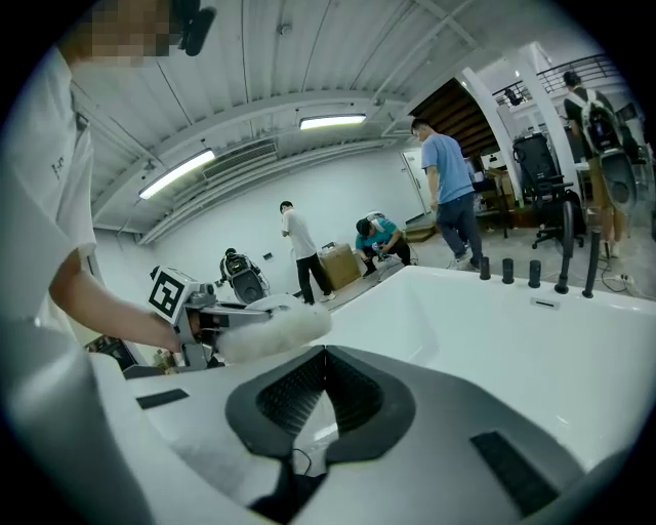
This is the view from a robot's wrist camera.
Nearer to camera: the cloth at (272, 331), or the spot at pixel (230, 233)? The cloth at (272, 331)
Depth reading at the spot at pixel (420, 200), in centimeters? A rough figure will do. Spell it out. Three hundred eighty-two centimetres
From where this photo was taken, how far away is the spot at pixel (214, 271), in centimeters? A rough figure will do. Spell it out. Two hundred fifty-nine centimetres
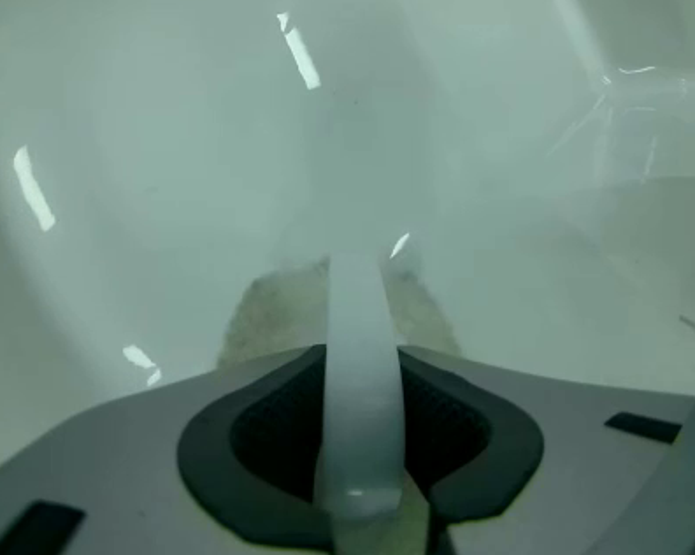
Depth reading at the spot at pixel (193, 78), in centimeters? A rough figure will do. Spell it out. Fifteen centimetres
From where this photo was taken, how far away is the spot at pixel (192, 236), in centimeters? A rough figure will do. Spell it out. Eighteen centimetres
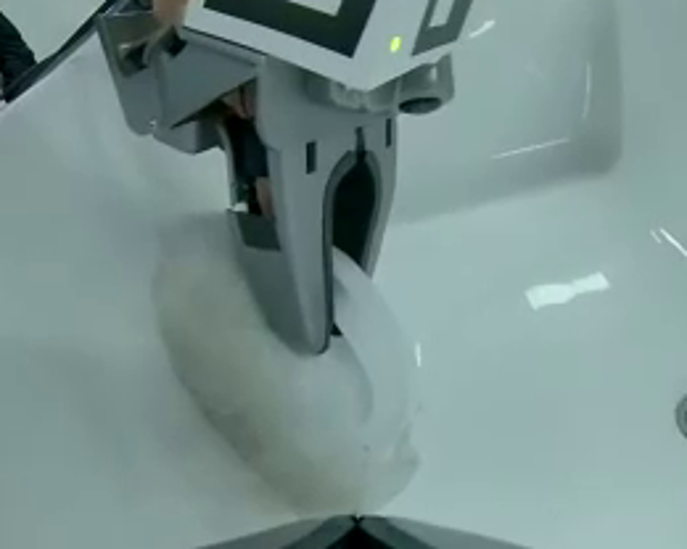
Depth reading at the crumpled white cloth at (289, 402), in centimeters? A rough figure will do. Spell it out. Eighteen centimetres
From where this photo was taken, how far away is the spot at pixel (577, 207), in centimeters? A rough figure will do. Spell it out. Fifty-nine centimetres
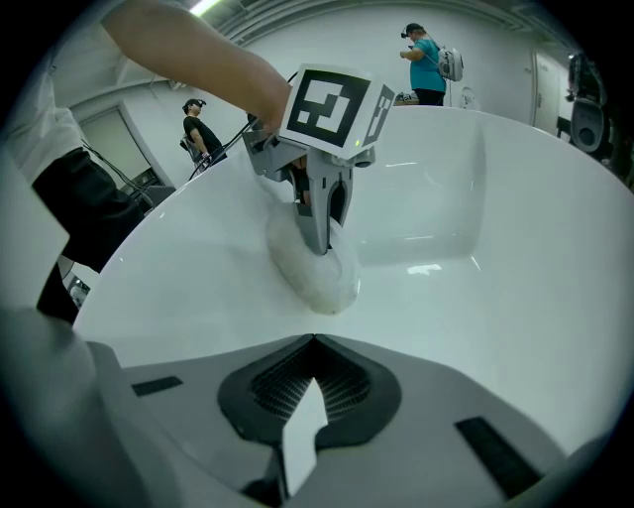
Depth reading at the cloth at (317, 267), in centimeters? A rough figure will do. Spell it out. Twenty centimetres
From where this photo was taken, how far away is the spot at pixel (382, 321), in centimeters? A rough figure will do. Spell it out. Thirty-eight centimetres
